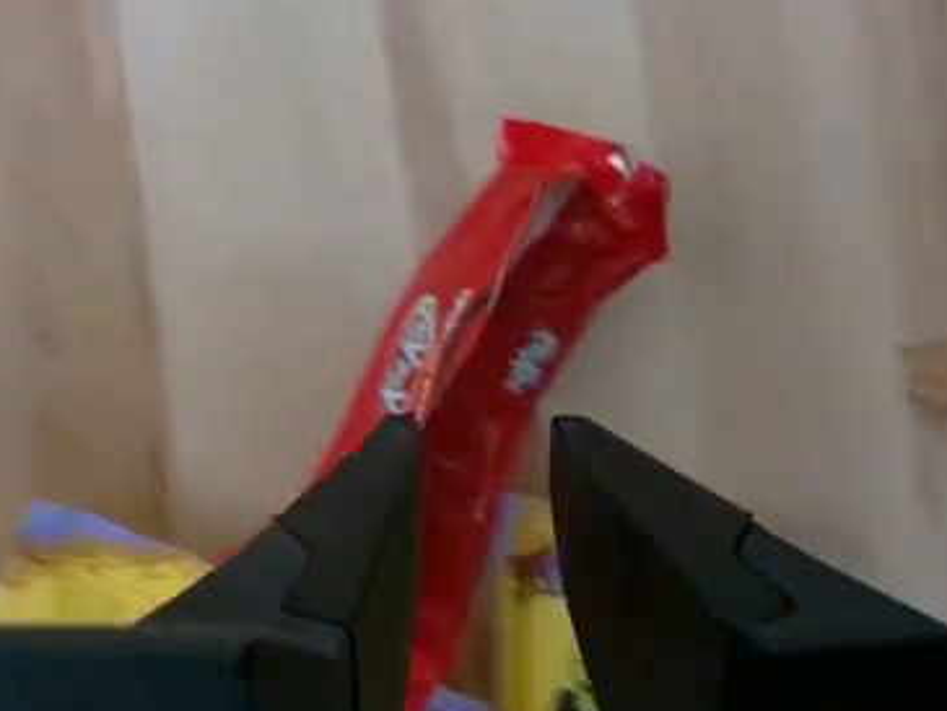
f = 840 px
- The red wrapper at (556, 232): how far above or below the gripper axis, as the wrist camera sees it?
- That's 24 mm up, gripper frame.
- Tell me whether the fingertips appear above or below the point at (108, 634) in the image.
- In the image, the fingertips are above the point at (108, 634).
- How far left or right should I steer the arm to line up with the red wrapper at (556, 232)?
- Roughly 10 mm right for the red wrapper at (556, 232).
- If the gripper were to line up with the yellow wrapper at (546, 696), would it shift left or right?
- right
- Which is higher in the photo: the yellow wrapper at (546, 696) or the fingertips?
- In the photo, the fingertips appear higher than the yellow wrapper at (546, 696).
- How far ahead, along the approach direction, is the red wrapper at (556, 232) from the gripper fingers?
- 20 mm or so.
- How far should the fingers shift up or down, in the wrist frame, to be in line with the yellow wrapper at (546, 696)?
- That's 44 mm down, gripper frame.
